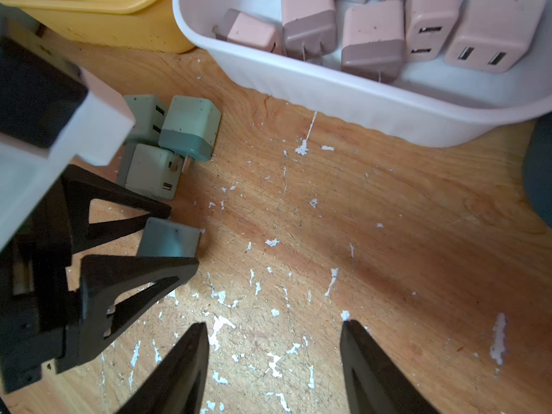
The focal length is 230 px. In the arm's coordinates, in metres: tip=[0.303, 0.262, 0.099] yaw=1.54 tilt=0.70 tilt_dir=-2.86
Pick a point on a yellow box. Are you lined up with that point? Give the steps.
Yellow box: pixel (130, 23)
Where the gripper would land if lowered vertically: (303, 296)
Gap right in the picture: about -0.140 m
Gap up in the picture: about 0.211 m
Picture right, in the arm's axes = (cos(yaw), sin(yaw)) = (cos(1.54), sin(1.54)) = (0.031, 1.000)
Picture up, in the arm's axes = (-sin(yaw), cos(yaw)) = (-1.000, 0.031)
Move = gap right * picture right + gap up * picture up = -0.140 * (0.031, 1.000) + 0.211 * (-1.000, 0.031) = (-0.215, -0.133) m
New position = tip + move = (0.303, 0.262) + (-0.215, -0.133) = (0.088, 0.129) m
Length of the move = sqrt((-0.215)^2 + (-0.133)^2) = 0.253 m
Lined up (within 0.02 m)? 0.253 >= 0.02, so no
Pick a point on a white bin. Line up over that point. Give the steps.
White bin: pixel (443, 104)
Where the gripper would land if lowered vertically: (303, 296)
Gap right in the picture: about 0.077 m
Gap up in the picture: about 0.094 m
Picture right, in the arm's axes = (cos(yaw), sin(yaw)) = (cos(1.54), sin(1.54)) = (0.031, 1.000)
Picture up, in the arm's axes = (-sin(yaw), cos(yaw)) = (-1.000, 0.031)
Move = gap right * picture right + gap up * picture up = 0.077 * (0.031, 1.000) + 0.094 * (-1.000, 0.031) = (-0.092, 0.080) m
New position = tip + move = (0.303, 0.262) + (-0.092, 0.080) = (0.211, 0.342) m
Length of the move = sqrt((-0.092)^2 + 0.080^2) = 0.122 m
Already lined up (within 0.02 m)? 0.122 >= 0.02, so no
